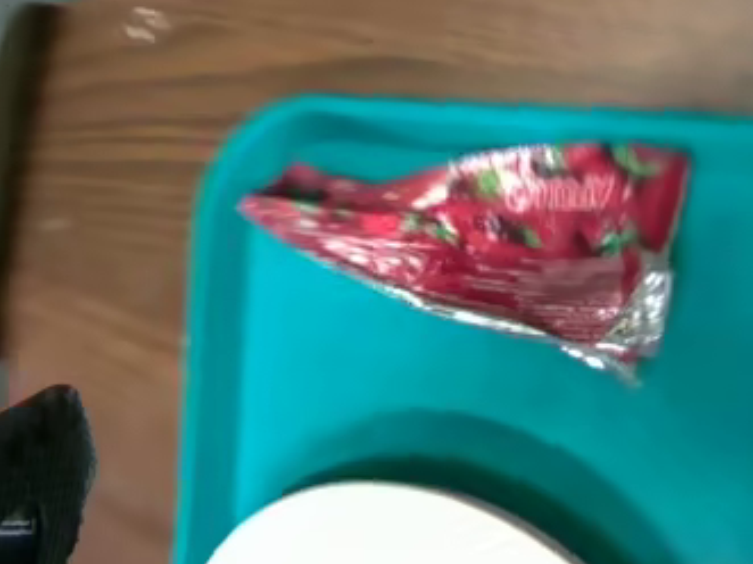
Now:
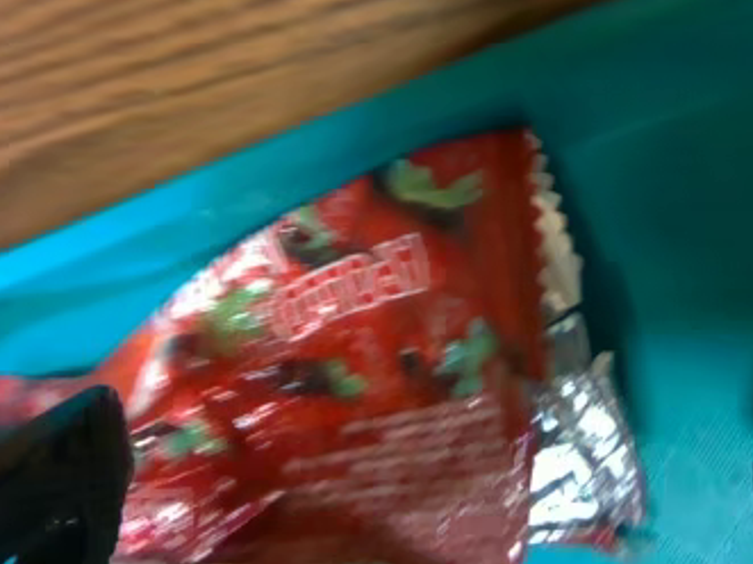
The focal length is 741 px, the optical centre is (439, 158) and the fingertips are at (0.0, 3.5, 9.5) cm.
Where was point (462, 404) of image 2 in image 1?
[604, 260]
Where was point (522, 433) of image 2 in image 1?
[629, 283]
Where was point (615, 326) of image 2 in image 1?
[678, 267]
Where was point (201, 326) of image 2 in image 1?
[472, 180]
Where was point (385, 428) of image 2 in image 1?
[545, 266]
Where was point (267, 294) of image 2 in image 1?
[511, 180]
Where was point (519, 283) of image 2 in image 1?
[658, 217]
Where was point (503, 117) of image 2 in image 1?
[680, 146]
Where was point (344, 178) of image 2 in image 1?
[584, 141]
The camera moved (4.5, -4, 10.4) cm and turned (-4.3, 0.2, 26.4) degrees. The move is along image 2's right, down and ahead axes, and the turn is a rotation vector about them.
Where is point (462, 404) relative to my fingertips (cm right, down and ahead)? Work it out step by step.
Match in image 1: (604, 260)
Lens distortion: small
With the camera's turn undone = (604, 260) rotated by (4.3, -0.2, -26.4) degrees = (616, 123)
Shift in y = 123 − 404 = -281 px
Pixels from centre = 123 − 158 = -35 px
Depth = (focal length × move down − pixels from centre × move ahead) ÷ shift = (741 × (-4) − (-35) × 10.4) ÷ (-281) = (-2964 − (-364)) ÷ (-281) = -2600 ÷ (-281) = 9.3 cm
Right of the camera = (x − centre x) × depth ÷ focal length = (462 − 439) × 9.3 ÷ 741 = 0.3 cm
Down from the camera = (y − centre y) × depth ÷ focal length = (404 − 158) × 9.3 ÷ 741 = 3.1 cm
From the fingertips = (right, down, depth) − fingertips = (0.3, 3.1, 9.3) − (0.0, 3.5, 9.5) = (0.3, -0.4, -0.2) cm
Between the fingers? yes
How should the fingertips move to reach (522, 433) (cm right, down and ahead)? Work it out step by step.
Match in image 1: (629, 283)
Lens distortion: small
With the camera's turn undone = (629, 283) rotated by (4.3, -0.2, -26.4) degrees = (648, 132)
Shift in y = 132 − 433 = -301 px
Pixels from centre = 132 − 158 = -26 px
Depth = (focal length × move down − pixels from centre × move ahead) ÷ shift = (741 × (-4) − (-26) × 10.4) ÷ (-301) = (-2964 − (-270.4)) ÷ (-301) = -2693.6 ÷ (-301) = 8.9 cm
Right of the camera = (x − centre x) × depth ÷ focal length = (522 − 439) × 8.9 ÷ 741 = 1.0 cm
Down from the camera = (y − centre y) × depth ÷ focal length = (433 − 158) × 8.9 ÷ 741 = 3.3 cm
From the fingertips = (right, down, depth) − fingertips = (1.0, 3.3, 8.9) − (0.0, 3.5, 9.5) = (1.0, -0.2, -0.6) cm
Between the fingers? yes
